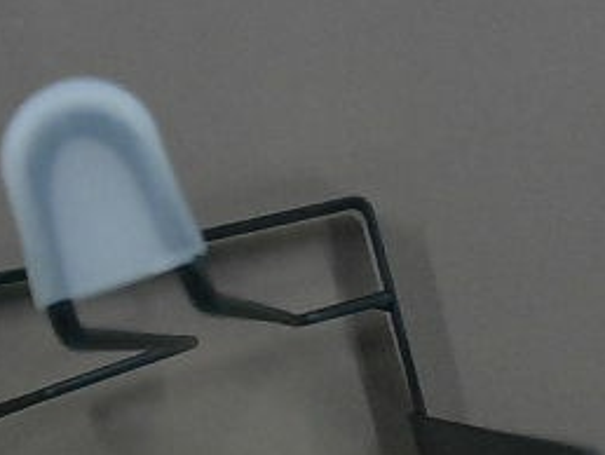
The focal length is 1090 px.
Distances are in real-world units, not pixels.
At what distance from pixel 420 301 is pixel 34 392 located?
0.342 feet

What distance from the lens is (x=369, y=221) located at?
288mm

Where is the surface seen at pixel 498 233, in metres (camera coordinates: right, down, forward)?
(0.050, 0.002, 0.291)

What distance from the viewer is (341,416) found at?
0.926ft

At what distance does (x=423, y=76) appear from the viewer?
298 millimetres

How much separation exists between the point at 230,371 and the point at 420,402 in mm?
49

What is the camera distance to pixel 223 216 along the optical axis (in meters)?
0.291

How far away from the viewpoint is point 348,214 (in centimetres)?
29.2

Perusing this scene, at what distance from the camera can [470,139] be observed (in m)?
0.295

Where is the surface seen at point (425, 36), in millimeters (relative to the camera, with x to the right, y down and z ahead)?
(32, -49, 299)

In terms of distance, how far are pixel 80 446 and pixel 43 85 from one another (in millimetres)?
98

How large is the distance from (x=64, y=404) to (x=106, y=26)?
103 millimetres

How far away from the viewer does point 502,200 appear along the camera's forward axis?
0.960ft

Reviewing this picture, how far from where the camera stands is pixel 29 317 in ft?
0.936

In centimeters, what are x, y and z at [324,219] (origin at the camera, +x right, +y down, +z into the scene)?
(0.6, -0.2, 29.1)

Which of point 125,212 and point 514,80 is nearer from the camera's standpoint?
point 125,212

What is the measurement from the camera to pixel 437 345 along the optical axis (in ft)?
0.939

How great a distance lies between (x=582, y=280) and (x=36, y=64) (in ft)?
0.509

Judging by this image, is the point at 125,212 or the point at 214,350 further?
the point at 214,350

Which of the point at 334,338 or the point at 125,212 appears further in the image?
the point at 334,338

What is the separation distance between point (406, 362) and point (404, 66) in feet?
0.256
